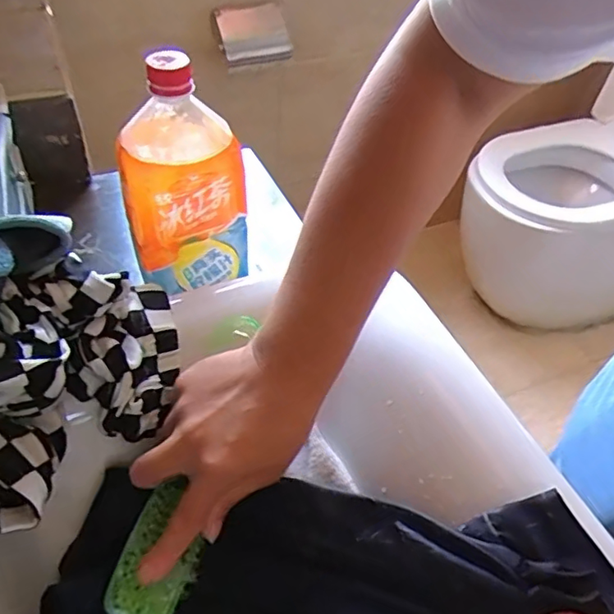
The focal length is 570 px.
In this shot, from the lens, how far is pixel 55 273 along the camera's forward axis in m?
0.344

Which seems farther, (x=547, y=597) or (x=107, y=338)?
(x=107, y=338)

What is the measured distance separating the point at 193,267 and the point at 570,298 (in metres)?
1.038

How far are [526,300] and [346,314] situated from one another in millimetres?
1006

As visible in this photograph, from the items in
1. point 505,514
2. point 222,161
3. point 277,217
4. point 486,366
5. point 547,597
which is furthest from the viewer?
point 486,366

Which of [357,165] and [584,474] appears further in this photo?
[584,474]

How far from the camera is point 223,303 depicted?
415 millimetres

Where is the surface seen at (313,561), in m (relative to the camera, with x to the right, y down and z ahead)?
(0.004, 0.146, 0.329)

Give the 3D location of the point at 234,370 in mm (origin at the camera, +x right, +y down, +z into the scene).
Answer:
(-44, 38, 346)

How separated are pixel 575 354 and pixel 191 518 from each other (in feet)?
4.110

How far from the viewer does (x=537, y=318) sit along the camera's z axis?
51.74 inches

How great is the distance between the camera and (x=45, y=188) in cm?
68.2

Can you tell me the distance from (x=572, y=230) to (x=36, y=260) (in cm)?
100.0

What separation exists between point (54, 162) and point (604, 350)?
49.38 inches

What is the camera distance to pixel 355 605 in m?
0.313

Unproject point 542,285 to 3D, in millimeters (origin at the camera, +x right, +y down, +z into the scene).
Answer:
(496, -46, 1211)

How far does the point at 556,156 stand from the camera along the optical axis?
51.43 inches

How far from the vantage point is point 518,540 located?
0.291m

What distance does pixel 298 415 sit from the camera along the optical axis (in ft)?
1.101

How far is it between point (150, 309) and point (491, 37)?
26.1 centimetres

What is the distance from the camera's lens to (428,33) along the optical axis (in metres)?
0.298

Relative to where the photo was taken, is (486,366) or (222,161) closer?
(222,161)

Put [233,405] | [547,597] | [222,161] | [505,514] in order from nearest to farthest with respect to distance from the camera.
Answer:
[547,597] → [505,514] → [233,405] → [222,161]
